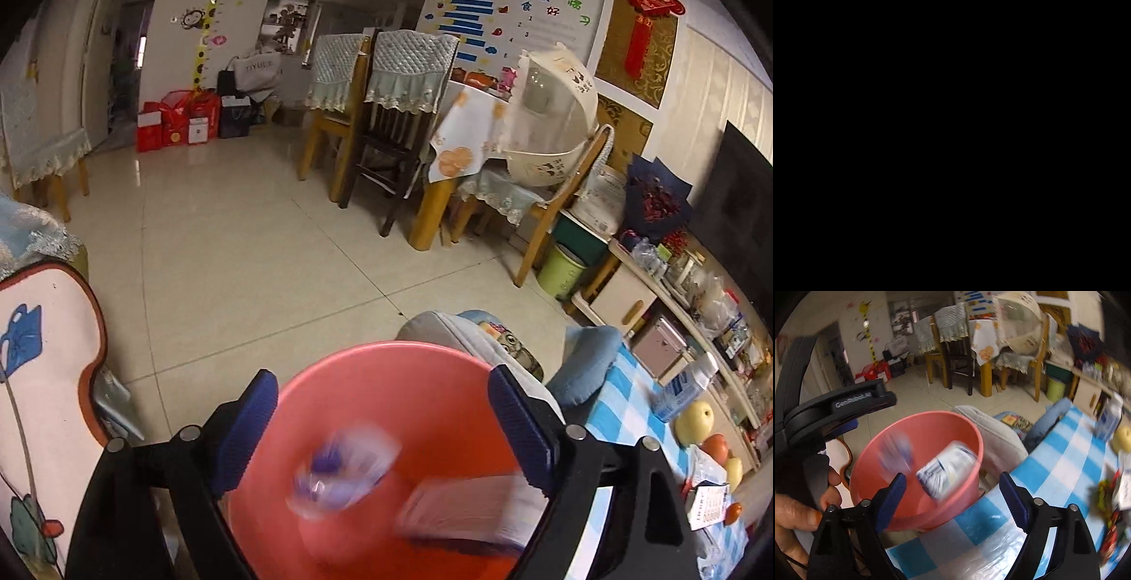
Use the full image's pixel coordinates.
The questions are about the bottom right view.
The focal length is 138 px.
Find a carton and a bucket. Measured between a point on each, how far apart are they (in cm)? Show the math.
Carton: at (947, 471), depth ≈ 15.3 cm
Bucket: at (966, 484), depth ≈ 13.3 cm
Difference across the image ≈ 2.2 cm
Depth difference = 15.3 − 13.3 = 2.0 cm
Straight-line distance = √(difference across the image² + depth difference²) = √(2.2² + 2.0²) = 3.0 cm
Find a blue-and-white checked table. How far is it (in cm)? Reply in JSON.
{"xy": [1050, 468], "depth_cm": 19.3}
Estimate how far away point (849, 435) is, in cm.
115.7
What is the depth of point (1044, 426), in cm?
28.2
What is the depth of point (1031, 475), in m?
0.192
